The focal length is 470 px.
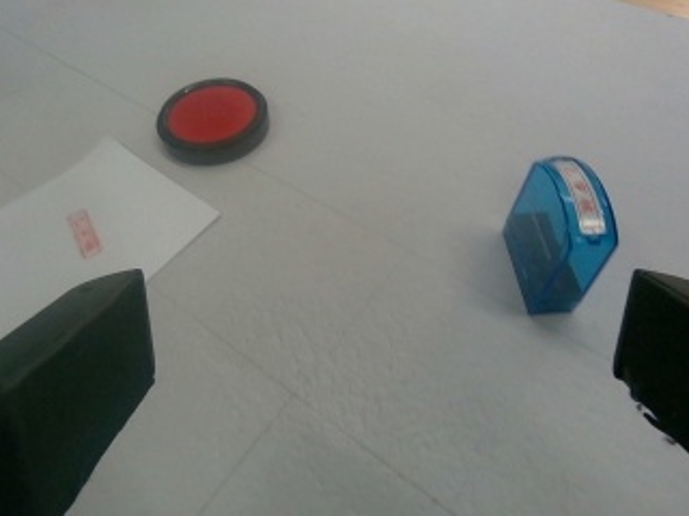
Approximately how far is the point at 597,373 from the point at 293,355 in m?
0.132

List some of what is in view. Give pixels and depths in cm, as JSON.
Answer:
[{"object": "blue stamp", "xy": [563, 233], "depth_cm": 18.3}]

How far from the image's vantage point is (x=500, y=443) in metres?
0.187

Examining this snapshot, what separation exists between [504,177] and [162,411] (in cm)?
21.3

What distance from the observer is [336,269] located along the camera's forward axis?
0.775ft

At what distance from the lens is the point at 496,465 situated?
0.598ft

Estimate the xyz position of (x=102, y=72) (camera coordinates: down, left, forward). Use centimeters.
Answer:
(-13.8, 17.9, 34.2)

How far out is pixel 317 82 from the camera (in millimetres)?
322

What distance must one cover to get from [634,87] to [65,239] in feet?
1.186

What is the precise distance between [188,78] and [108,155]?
8.6cm

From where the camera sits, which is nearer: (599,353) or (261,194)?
(599,353)

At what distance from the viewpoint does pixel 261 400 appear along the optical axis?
20.1 centimetres

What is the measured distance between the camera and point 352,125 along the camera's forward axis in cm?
29.6

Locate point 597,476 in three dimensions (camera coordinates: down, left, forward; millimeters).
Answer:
(83, -96, 179)

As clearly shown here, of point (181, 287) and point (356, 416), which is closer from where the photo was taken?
point (356, 416)

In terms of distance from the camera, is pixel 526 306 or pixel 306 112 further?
pixel 306 112

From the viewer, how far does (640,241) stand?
0.239m

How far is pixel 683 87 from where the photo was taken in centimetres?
30.6
